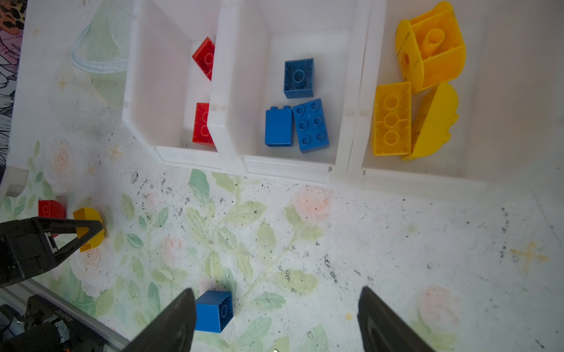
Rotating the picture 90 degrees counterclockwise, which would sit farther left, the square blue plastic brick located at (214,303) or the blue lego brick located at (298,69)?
the blue lego brick

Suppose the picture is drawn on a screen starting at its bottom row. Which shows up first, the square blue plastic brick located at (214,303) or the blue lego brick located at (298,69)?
the square blue plastic brick

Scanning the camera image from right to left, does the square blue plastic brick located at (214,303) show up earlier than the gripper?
no

